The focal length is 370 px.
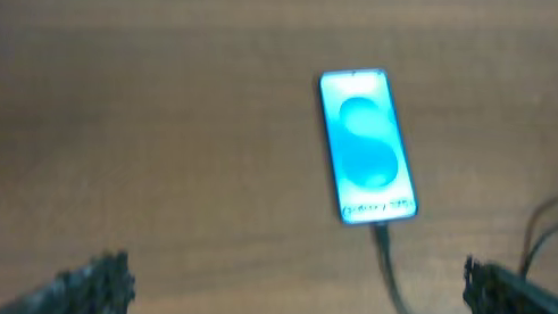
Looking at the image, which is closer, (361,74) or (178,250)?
(178,250)

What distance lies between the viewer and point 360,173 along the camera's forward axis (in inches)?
13.80

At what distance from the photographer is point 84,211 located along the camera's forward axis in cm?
34.1

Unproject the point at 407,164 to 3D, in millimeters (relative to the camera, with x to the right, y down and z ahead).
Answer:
(128, 7, 358)

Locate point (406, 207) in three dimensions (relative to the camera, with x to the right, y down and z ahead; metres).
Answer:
(0.121, 0.048, 0.341)

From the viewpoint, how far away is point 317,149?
14.43 inches

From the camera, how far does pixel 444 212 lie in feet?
1.145

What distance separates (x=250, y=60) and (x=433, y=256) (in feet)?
0.883

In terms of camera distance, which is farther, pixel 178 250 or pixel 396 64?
pixel 396 64

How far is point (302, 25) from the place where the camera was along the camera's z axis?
415 mm

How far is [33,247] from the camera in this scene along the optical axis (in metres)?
0.329

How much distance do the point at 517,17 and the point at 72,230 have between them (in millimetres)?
542

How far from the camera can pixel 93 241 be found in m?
0.332

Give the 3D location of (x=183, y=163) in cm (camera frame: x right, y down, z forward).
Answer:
(-8.9, 0.6, 35.8)

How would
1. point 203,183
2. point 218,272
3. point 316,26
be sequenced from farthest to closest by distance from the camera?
point 316,26
point 203,183
point 218,272

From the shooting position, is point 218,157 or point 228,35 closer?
point 218,157

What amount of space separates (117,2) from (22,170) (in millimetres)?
201

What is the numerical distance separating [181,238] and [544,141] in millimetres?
387

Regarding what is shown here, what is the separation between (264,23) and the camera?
0.414 metres

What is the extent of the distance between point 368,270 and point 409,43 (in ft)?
0.843

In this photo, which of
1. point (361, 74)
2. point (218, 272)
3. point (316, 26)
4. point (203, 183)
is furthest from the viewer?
point (316, 26)

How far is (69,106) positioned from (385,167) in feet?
1.030

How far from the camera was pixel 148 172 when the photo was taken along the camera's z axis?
354 millimetres
